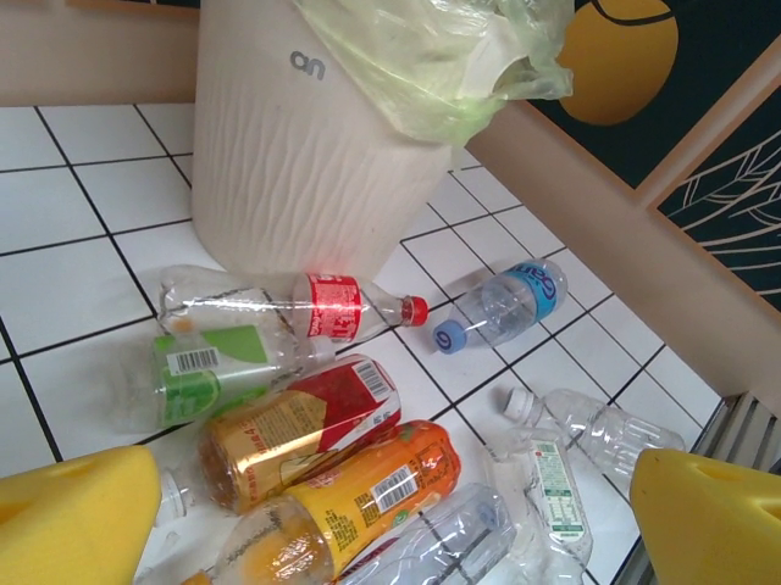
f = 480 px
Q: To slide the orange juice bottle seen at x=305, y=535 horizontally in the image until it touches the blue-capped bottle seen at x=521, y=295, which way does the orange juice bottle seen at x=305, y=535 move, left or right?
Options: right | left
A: right
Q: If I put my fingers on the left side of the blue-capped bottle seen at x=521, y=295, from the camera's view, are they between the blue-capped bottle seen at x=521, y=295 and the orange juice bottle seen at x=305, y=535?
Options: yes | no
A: yes
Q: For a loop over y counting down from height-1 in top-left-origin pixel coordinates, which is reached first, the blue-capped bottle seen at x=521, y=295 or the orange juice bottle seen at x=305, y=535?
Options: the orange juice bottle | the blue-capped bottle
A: the orange juice bottle
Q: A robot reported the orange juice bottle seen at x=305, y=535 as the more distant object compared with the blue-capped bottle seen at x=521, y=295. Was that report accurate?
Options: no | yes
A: no
